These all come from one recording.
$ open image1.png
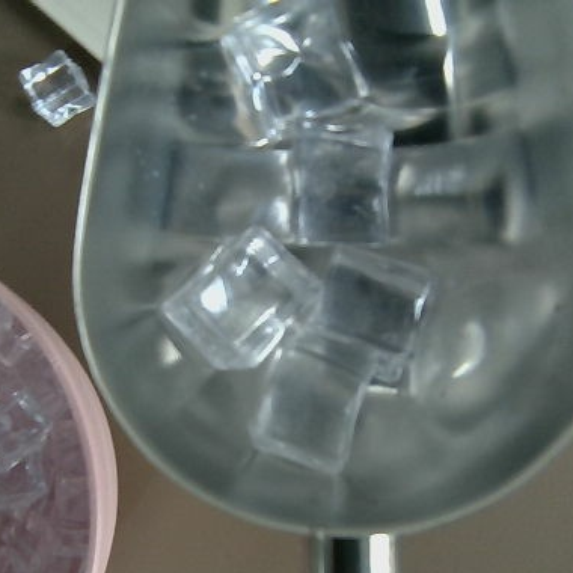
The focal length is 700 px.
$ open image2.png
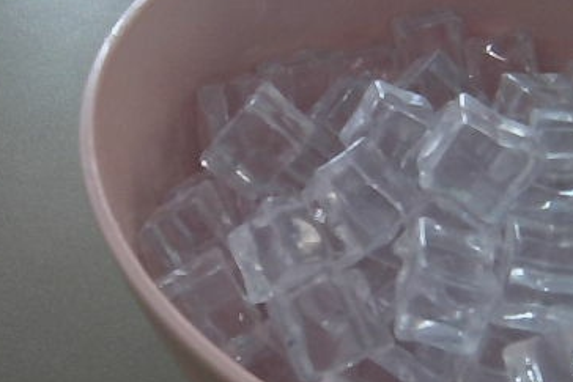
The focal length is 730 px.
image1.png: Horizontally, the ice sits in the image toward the left.
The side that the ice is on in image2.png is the right.
